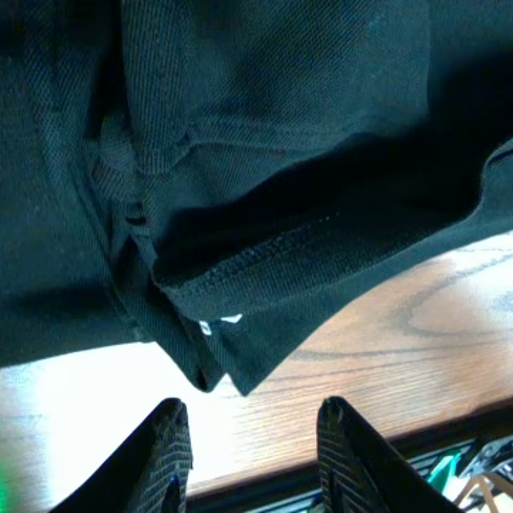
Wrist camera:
Q1. left/right distance from the fingertips to the fabric near column 138, row 170
A1. Best guess: 33 millimeters left.

Q2. find the forward offset of the fabric near column 138, row 170 from the fingertips along the gripper's pointing direction
A2. Still 62 millimeters.

Q3. In the camera's picture, would you move the gripper up or down to point at the fabric near column 138, row 170?
A3. Should be up.

